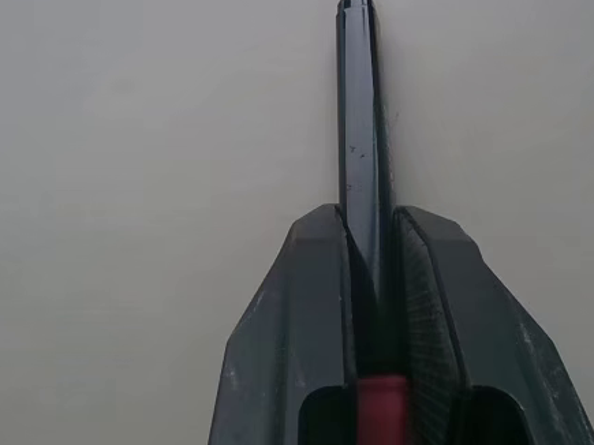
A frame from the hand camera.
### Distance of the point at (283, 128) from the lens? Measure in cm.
11.1

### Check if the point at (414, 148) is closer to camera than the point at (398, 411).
no

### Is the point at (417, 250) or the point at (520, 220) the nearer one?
point at (417, 250)

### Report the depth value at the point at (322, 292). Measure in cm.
6.9

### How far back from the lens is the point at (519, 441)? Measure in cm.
5.8

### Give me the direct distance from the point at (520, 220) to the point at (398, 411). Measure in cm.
4.4

